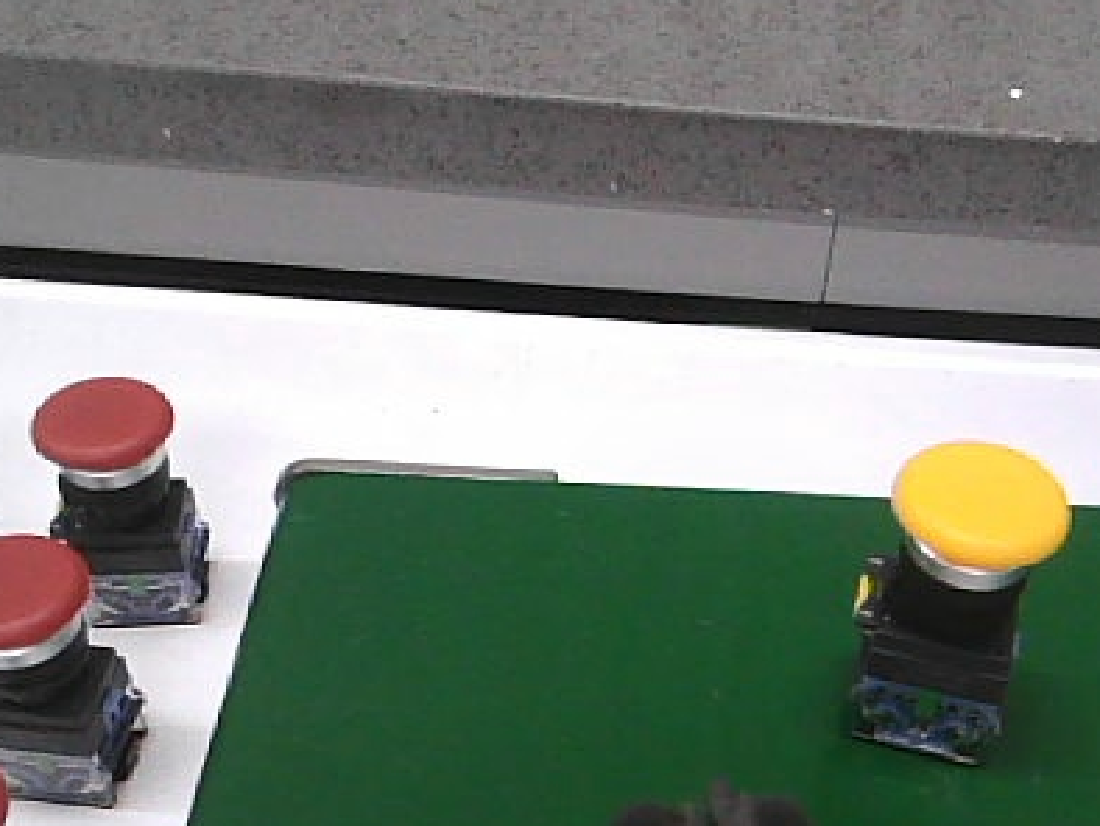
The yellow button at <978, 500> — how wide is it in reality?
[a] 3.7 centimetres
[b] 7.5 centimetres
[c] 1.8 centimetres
a
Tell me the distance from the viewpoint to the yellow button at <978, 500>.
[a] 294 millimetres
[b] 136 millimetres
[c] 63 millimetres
a
